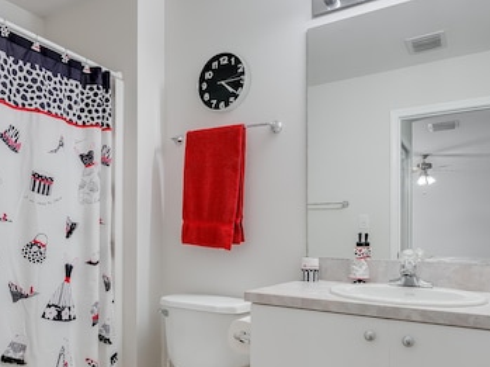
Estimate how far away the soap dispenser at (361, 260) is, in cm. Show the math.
Endpoints: (363, 231), (359, 283)
Actual size ≈ 21.9 cm
Size in pixels = sqrt((363 - 359)^2 + (283 - 231)^2) = 52 px
Focal length ≈ 420 px
Distance = focal length * actual size / size in pixels = 420 * 21.9 / 52 = 176.9 cm
